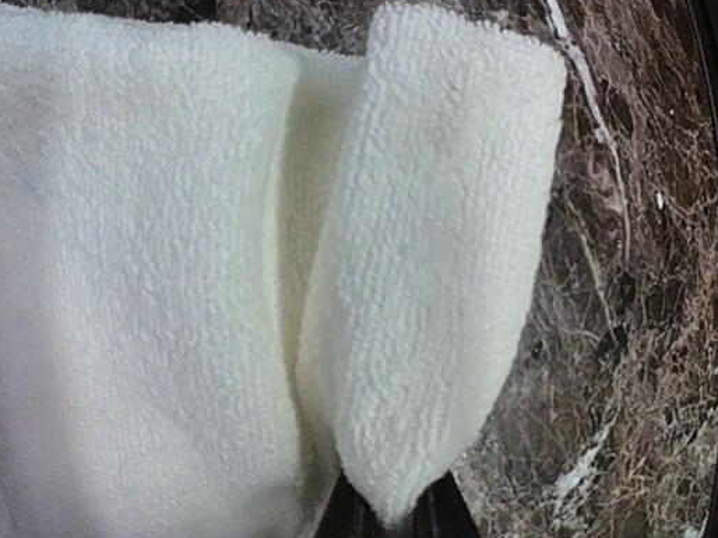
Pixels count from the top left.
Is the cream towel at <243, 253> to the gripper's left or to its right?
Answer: left
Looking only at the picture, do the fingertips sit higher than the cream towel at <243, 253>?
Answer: no
